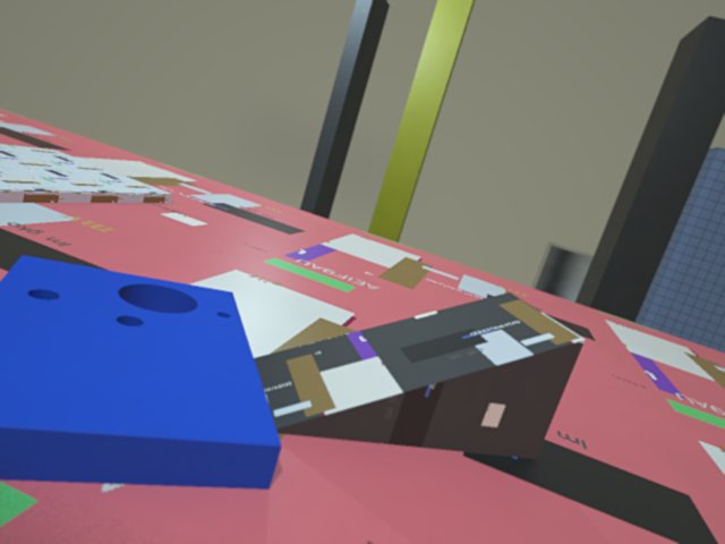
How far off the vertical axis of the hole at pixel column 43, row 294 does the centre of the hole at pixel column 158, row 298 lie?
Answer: Roughly 5.0 centimetres.
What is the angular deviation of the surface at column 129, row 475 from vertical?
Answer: Roughly 0 deg.
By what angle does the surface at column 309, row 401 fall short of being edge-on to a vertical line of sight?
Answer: Roughly 65 deg.
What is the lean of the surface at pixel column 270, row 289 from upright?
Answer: Roughly 90 deg.
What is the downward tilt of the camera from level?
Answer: Roughly 12 deg.
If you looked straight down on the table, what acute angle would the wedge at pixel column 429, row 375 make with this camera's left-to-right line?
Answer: Roughly 17 deg.
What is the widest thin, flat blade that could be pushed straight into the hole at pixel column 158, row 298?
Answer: Roughly 3.7 centimetres.
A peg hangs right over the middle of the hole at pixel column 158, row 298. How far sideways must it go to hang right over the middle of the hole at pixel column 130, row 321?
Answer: Roughly 3.6 centimetres.
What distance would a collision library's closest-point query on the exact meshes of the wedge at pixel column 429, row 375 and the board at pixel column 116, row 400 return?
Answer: Roughly 0.4 centimetres.
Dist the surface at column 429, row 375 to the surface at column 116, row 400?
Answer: Roughly 12.3 centimetres.
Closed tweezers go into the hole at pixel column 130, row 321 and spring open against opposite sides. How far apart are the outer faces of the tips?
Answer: Roughly 1.1 centimetres.
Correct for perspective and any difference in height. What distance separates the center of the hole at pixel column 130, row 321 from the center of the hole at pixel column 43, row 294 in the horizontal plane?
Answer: Roughly 3.8 centimetres.
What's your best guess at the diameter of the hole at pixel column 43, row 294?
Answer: Roughly 1.2 centimetres.
